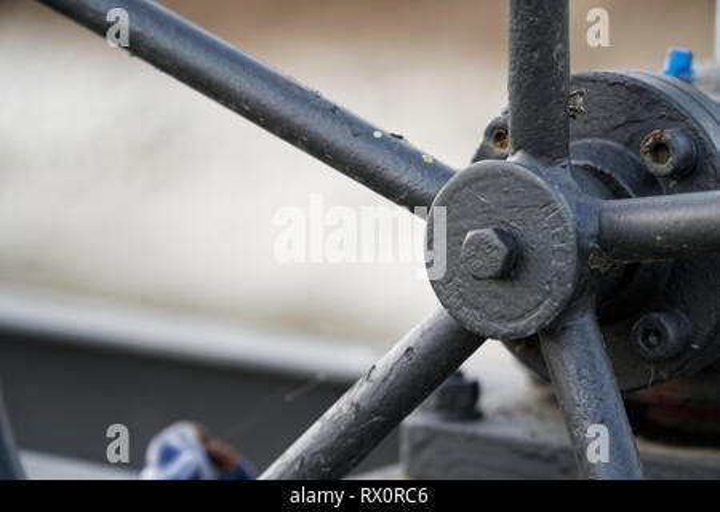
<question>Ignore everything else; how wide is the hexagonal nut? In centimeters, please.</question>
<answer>1.9 cm</answer>
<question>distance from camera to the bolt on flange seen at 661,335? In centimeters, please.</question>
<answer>61.8 cm</answer>
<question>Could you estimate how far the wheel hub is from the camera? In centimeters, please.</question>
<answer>55.1 cm</answer>
